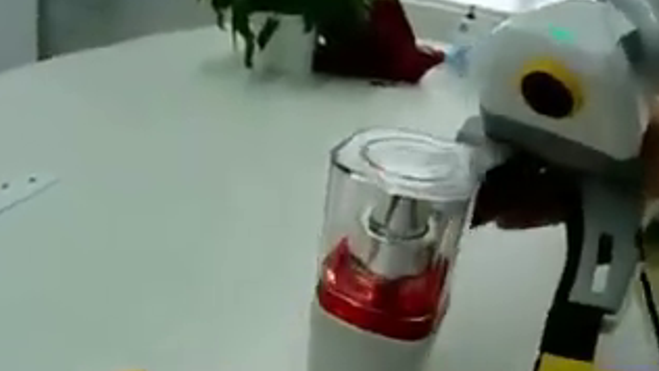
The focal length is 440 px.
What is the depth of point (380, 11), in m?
0.931
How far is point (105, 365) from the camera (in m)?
0.215
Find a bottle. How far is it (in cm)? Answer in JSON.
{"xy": [401, 190], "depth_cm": 10.3}
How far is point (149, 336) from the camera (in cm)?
24.5
